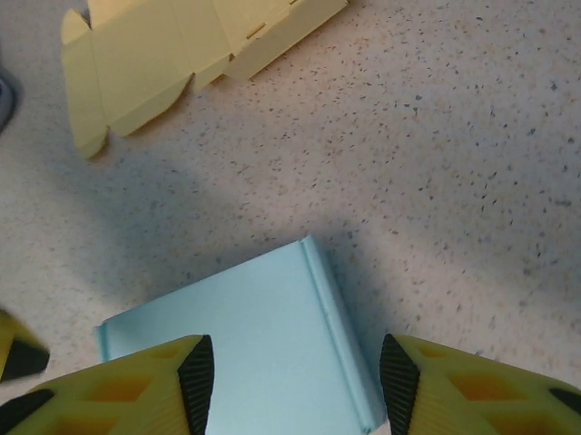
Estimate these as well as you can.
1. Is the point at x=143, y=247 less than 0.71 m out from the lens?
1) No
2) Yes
2
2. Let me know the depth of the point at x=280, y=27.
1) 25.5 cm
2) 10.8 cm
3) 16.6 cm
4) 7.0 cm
1
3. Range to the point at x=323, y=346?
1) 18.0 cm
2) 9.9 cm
1
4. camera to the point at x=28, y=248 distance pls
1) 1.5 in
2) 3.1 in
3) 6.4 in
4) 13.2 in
4
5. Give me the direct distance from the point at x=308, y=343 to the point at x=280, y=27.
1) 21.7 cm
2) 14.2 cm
1
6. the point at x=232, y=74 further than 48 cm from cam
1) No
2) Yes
1
